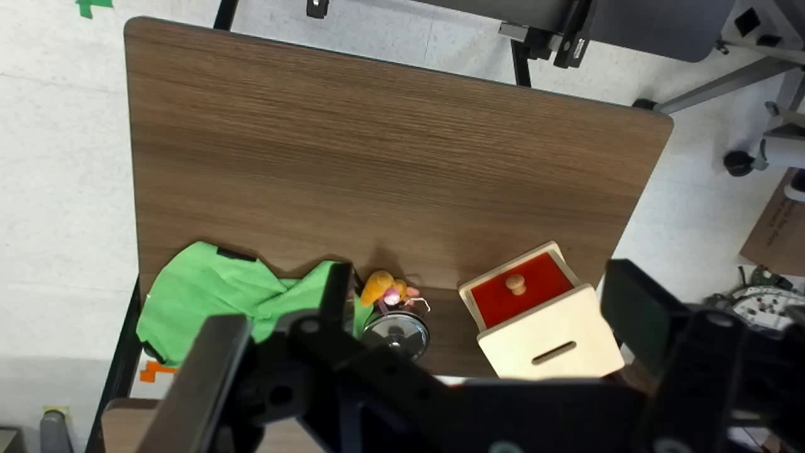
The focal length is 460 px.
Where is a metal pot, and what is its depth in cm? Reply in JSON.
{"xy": [409, 334], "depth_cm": 66.9}
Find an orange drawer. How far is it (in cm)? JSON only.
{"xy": [534, 294], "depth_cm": 58.2}
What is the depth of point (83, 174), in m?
1.224
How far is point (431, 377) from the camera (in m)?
0.089
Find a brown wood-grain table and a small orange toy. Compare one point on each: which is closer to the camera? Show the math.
Brown wood-grain table: pixel (402, 158), depth ~ 55.6 cm
Small orange toy: pixel (377, 287), depth ~ 62.3 cm
Compare the depths: 55.6 < 62.3
Answer: brown wood-grain table
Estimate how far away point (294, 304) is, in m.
0.648
